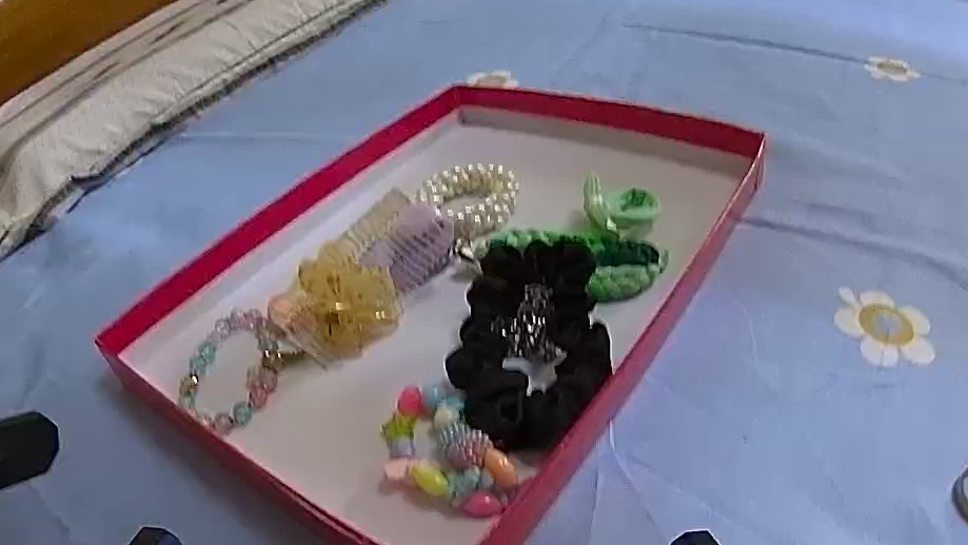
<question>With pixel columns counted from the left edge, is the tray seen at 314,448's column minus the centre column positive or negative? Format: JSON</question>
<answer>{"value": "negative"}</answer>
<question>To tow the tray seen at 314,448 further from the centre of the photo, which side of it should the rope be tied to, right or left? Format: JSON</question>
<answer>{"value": "left"}</answer>
